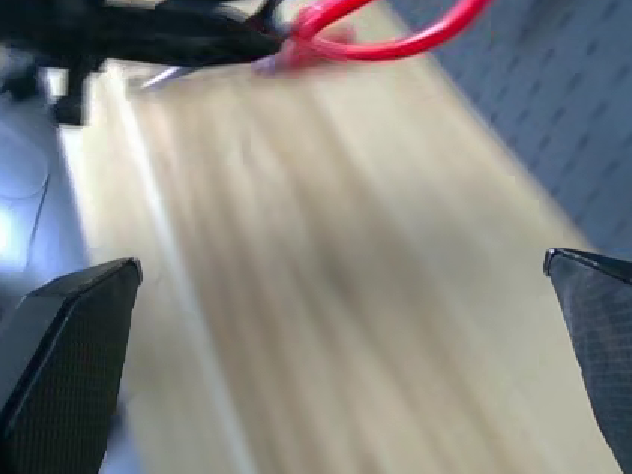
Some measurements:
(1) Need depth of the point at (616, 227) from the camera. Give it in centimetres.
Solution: 33.6 centimetres
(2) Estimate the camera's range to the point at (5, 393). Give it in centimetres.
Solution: 6.3 centimetres
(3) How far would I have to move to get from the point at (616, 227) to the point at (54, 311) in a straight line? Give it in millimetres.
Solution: 330 millimetres
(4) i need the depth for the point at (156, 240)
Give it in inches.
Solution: 14.2 inches
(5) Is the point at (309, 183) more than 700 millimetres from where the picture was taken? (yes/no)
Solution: No
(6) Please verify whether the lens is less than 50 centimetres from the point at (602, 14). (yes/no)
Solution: Yes
